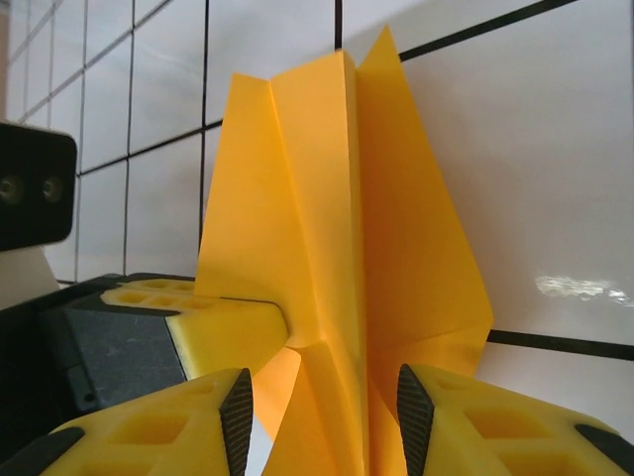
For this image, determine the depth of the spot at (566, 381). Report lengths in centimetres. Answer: Around 11cm
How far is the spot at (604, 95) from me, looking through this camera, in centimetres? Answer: Around 11cm
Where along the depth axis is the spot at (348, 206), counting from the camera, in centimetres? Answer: Around 12cm
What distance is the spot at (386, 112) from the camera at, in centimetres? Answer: Around 14cm
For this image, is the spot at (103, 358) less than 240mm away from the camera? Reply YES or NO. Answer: YES
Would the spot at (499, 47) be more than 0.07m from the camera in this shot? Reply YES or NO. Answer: YES
